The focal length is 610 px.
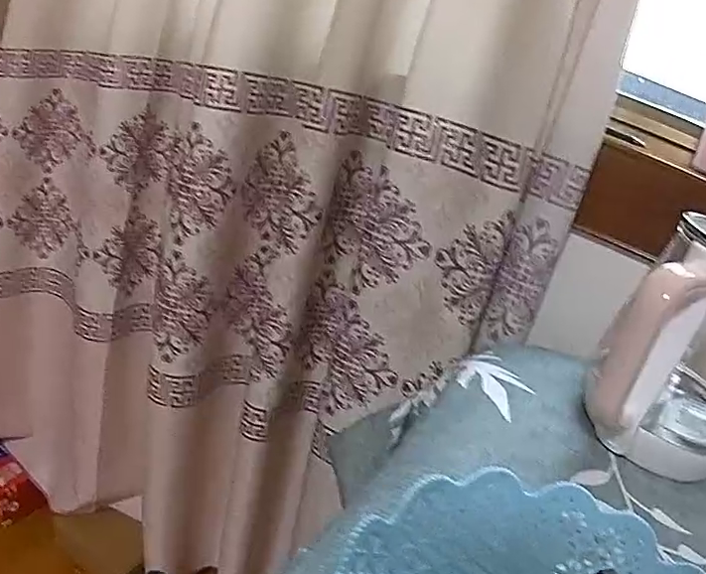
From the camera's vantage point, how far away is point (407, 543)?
0.227m

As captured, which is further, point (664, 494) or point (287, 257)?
point (287, 257)

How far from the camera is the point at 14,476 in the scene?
1.081 metres

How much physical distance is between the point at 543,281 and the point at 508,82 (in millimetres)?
224

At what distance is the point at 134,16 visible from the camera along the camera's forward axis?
2.562ft

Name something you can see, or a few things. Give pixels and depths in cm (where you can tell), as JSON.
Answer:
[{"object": "glass kettle", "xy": [691, 357]}, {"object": "light blue lattice basket", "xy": [483, 505], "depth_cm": 25.2}]

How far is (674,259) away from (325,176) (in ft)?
1.296

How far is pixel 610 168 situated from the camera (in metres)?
0.626

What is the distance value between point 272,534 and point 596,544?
699mm

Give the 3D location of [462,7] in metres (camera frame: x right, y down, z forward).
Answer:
(0.109, -0.301, 0.594)

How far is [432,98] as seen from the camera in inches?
24.81

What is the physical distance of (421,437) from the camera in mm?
389

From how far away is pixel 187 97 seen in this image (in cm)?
73.1

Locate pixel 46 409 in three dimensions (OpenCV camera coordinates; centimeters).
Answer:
(-59.8, 21.1, 106.4)

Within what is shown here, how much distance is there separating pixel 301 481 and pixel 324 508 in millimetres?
51

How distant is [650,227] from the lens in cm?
61.8

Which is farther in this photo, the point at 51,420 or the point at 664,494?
the point at 51,420

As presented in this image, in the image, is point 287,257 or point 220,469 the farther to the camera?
point 220,469
